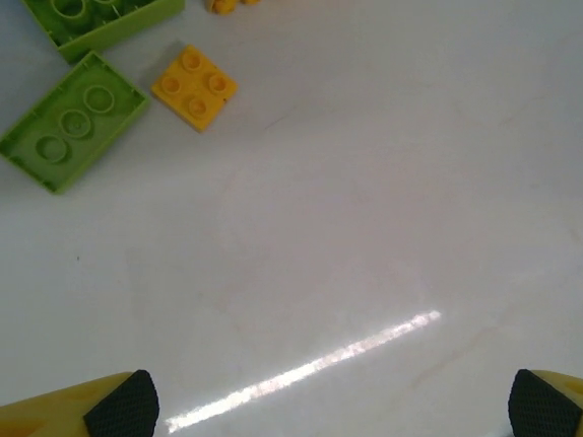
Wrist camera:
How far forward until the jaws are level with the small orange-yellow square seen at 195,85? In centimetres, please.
14.9

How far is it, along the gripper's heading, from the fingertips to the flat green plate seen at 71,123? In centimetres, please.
12.2

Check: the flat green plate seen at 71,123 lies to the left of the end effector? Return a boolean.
true

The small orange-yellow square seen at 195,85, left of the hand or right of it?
left

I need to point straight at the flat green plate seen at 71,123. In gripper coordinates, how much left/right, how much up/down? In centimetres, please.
left 12.2 and up 4.2

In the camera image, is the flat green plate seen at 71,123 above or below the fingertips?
above

